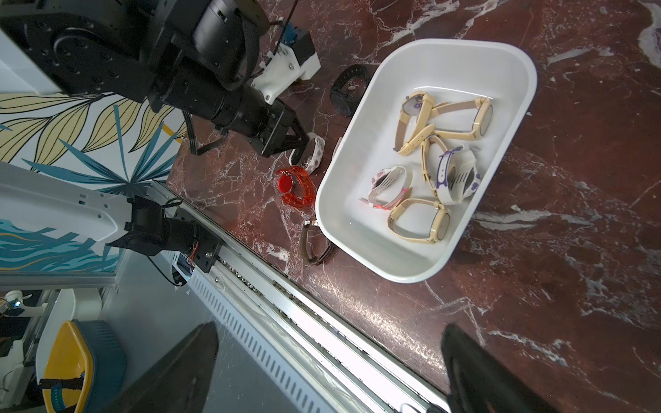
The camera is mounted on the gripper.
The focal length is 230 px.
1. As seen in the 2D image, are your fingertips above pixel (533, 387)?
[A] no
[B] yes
B
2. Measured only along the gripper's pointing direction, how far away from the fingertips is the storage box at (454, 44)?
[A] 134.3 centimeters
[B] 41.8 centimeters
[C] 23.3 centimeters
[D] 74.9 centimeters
C
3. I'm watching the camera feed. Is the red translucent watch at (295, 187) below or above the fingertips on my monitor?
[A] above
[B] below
A
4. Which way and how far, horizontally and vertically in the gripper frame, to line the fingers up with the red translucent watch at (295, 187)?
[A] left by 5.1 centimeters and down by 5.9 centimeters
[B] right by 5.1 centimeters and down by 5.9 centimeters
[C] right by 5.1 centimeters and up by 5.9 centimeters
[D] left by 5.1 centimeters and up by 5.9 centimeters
A
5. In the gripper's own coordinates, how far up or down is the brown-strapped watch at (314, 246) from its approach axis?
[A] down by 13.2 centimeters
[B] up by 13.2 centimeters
A
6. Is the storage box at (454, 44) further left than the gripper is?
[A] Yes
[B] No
B
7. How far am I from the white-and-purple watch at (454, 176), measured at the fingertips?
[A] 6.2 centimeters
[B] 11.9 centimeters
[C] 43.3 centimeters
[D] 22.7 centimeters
D
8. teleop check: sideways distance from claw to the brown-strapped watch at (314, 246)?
Left by 1.8 centimeters.
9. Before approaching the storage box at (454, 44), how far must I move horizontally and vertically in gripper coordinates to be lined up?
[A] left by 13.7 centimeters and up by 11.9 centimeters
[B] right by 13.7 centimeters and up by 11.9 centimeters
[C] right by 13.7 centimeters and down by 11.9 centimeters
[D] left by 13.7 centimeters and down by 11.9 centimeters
B
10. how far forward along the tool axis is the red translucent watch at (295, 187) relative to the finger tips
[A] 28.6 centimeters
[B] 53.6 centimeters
A
